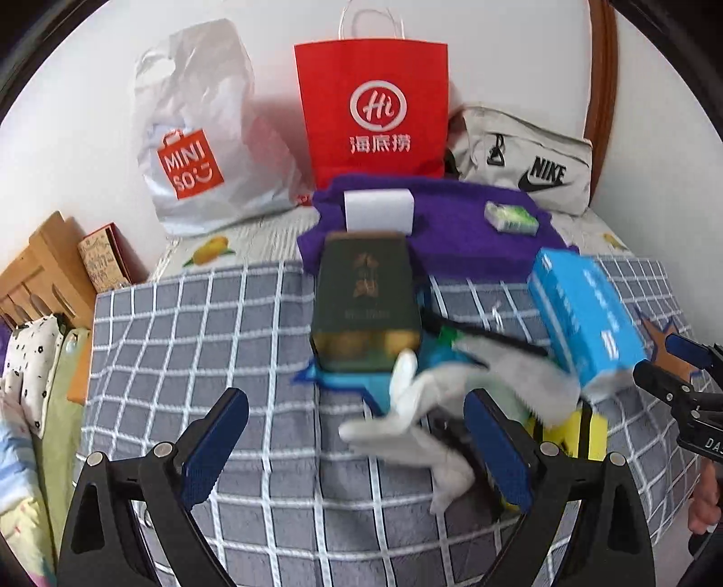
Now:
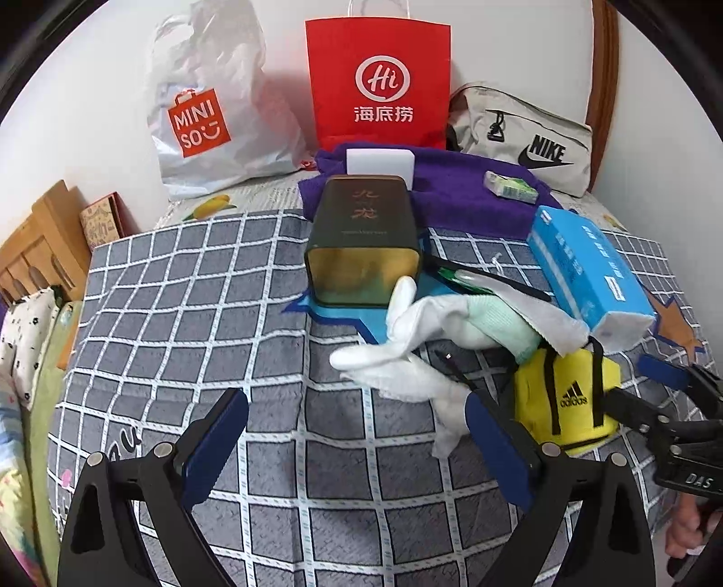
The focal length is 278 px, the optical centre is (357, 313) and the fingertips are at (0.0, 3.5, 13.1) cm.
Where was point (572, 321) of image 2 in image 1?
[564, 384]
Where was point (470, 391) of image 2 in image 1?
[464, 459]
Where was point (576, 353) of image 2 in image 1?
[565, 415]
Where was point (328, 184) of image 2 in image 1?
[328, 244]
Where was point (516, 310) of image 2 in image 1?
[509, 385]
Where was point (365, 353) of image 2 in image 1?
[371, 428]
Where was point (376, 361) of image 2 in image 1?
[381, 435]
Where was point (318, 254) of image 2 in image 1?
[323, 335]
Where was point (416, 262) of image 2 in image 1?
[417, 335]
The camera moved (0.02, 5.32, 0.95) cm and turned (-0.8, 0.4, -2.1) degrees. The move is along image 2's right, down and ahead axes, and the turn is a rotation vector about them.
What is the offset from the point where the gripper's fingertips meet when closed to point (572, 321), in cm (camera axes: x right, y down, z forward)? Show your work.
Match in image 1: (564, 384)
Lens distortion: too large to triangulate
Estimated depth ≈ 16.3 cm
Right of the camera ≈ 16.2 cm
Down from the camera ≈ 0.6 cm
From the fingertips = (right, down, depth) - fingertips = (16.2, 0.6, 16.3) - (0.0, 3.5, 13.1) = (16.2, -2.9, 3.2) cm
Between the fingers? no
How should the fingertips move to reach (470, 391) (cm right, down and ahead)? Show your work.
Match in image 1: (464, 459)
Lens distortion: too large to triangulate
Estimated depth ≈ 15.2 cm
Right of the camera ≈ 6.8 cm
Down from the camera ≈ 4.7 cm
From the fingertips = (right, down, depth) - fingertips = (6.8, 4.7, 15.2) - (0.0, 3.5, 13.1) = (6.8, 1.2, 2.1) cm
Between the fingers? no
